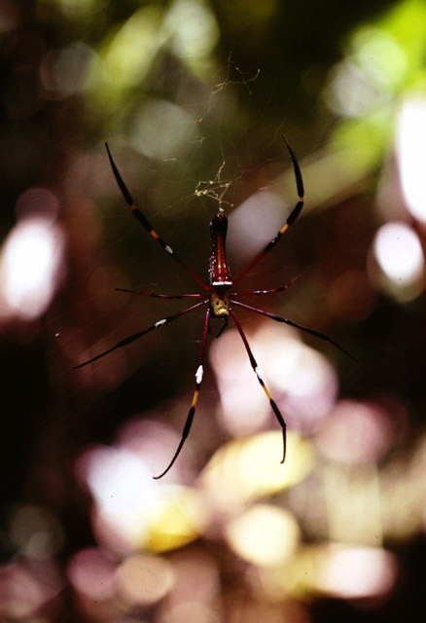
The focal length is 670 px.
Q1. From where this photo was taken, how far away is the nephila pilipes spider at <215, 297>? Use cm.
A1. 27.7 centimeters.

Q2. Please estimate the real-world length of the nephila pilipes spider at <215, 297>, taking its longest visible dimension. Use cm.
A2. 14.5 centimeters.

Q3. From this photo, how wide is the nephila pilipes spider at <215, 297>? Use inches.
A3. 3.9 inches.

